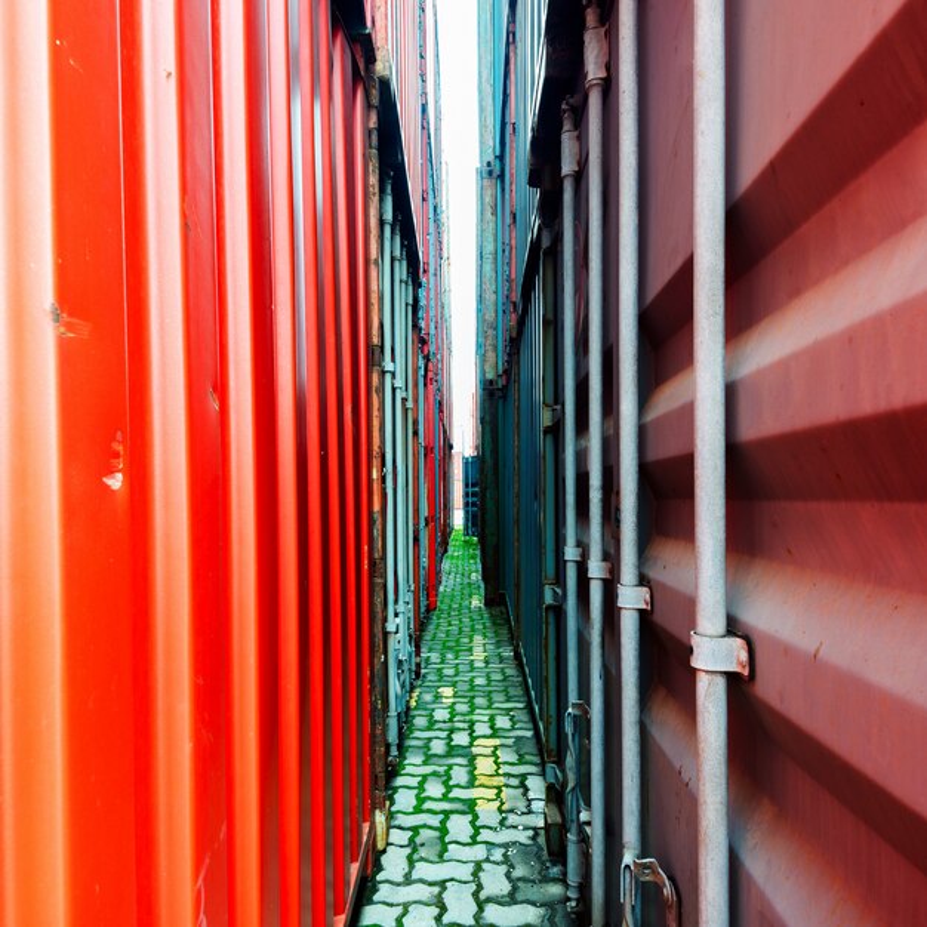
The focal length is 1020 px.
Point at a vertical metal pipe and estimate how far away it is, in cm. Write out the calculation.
Location: (572, 541)
Edge pixels: (566, 102), (572, 902)
Size in pixels = √((572 - 566)² + (902 - 102)²) = 800 px
Actual size ≈ 213.9 cm
Depth = focal length × actual size / size in pixels = 1020 × 213.9 / 800 = 272.7 cm
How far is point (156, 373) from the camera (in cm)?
163.4
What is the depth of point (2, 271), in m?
1.444
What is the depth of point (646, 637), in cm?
210.1
